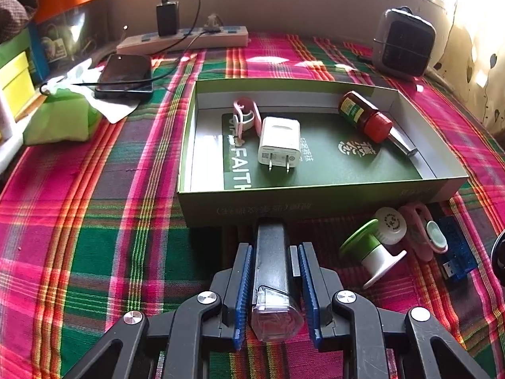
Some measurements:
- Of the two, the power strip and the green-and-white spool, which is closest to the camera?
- the green-and-white spool
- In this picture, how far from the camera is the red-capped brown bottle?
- 0.225m
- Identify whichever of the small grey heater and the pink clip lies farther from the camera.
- the small grey heater
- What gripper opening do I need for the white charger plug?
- 0.031m
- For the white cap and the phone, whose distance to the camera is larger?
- the phone
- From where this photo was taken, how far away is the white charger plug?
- 0.190m
